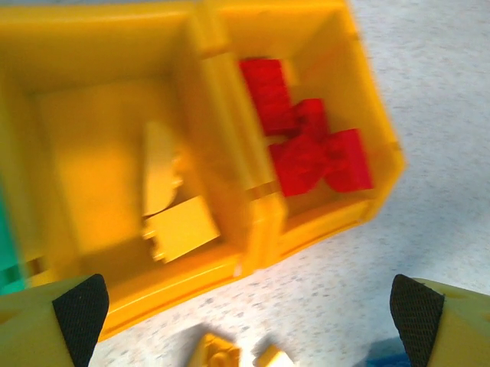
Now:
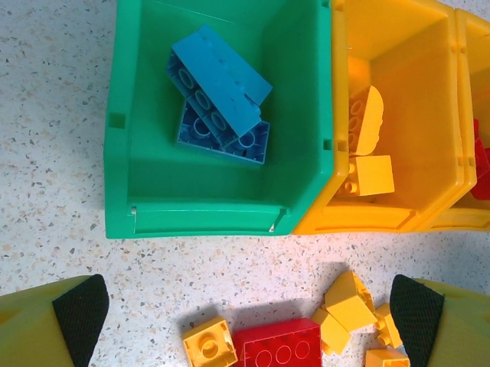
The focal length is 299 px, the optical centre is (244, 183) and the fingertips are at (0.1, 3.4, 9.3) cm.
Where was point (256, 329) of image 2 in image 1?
out of view
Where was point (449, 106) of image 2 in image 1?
[222, 128]
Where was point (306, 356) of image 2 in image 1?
out of view
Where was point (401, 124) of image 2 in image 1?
[205, 151]
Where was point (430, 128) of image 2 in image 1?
[220, 155]
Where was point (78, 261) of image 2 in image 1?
out of view
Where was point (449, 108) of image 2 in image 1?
[223, 130]
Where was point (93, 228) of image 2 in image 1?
out of view
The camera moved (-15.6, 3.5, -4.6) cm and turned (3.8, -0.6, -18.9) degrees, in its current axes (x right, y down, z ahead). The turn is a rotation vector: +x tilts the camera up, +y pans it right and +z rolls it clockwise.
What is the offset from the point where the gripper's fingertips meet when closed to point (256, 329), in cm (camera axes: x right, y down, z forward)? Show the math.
Match in image 1: out of view, so can't triangulate
Depth ≈ 22.1 cm
Right of the camera = (x - centre x) * depth / focal length = (256 - 244) * 22.1 / 299 = 0.9 cm
Down from the camera = (y - centre y) * depth / focal length = (329 - 183) * 22.1 / 299 = 10.8 cm
From the fingertips = (right, down, depth) - fingertips = (0.9, 10.8, 22.1) - (0.1, 3.4, 9.3) = (0.8, 7.4, 12.8) cm
Between the fingers? no
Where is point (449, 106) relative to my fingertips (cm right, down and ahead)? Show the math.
Match in image 1: (222, 128)
Lens distortion: small
With the camera's turn undone = (222, 128) rotated by (-3.8, 0.6, 18.9) degrees = (241, 144)
Disparity in x = 241 - 449 = -208 px
Pixels from centre = 241 - 244 = -3 px
Depth = (focal length * move right - pixels from centre * move ahead) / disparity = (299 * (-15.6) - (-3) * (-4.6)) / (-208) = (-4664.4 - 13.8) / (-208) = -4678.2 / (-208) = 22.5 cm
Right of the camera ≈ 15.6 cm
Down from the camera ≈ -5.8 cm
From the fingertips = (right, down, depth) - fingertips = (15.6, -5.8, 22.5) - (0.1, 3.4, 9.3) = (15.5, -9.2, 13.2) cm
Between the fingers? no
